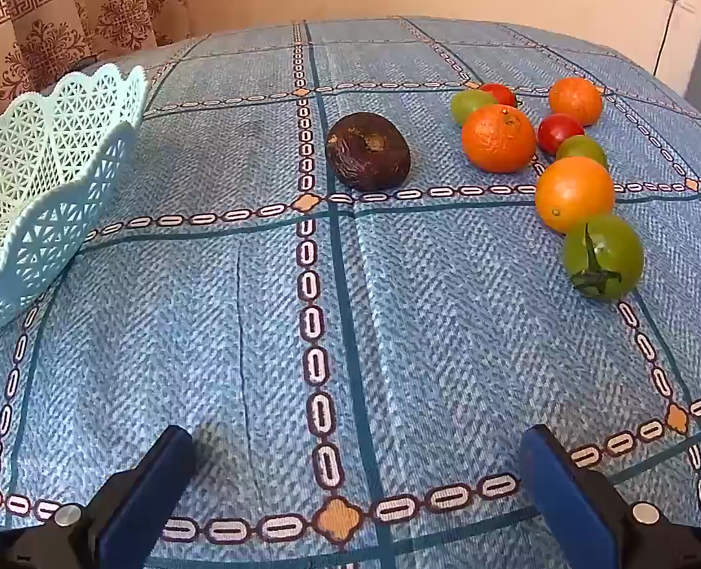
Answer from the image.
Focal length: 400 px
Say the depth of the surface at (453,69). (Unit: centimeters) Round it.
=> It's roughly 28 centimetres from the lens.
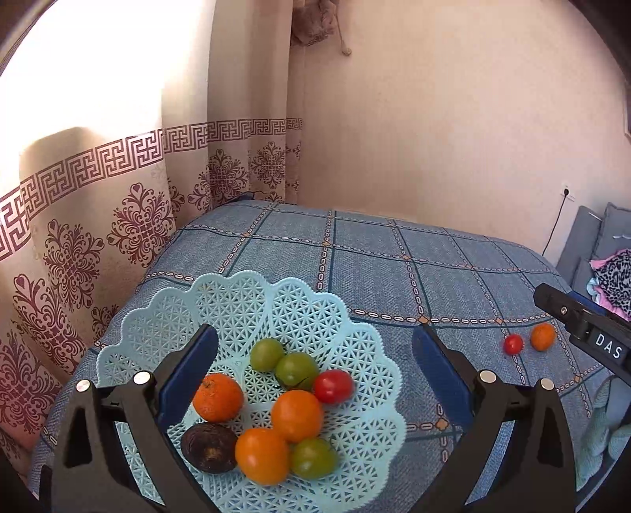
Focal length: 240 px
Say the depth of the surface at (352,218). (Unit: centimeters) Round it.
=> It's roughly 48 centimetres from the lens.
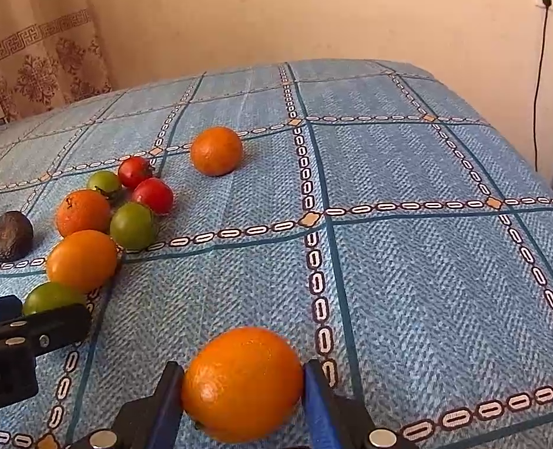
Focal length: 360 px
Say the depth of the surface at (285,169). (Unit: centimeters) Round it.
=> It's roughly 26 centimetres from the lens.
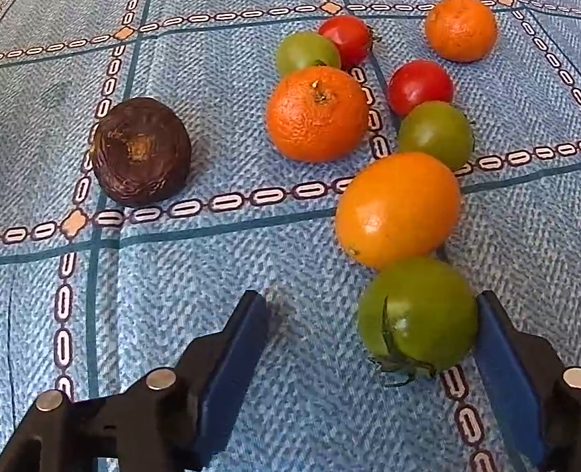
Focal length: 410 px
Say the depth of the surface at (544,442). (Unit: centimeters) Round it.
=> It's roughly 6 centimetres from the lens.
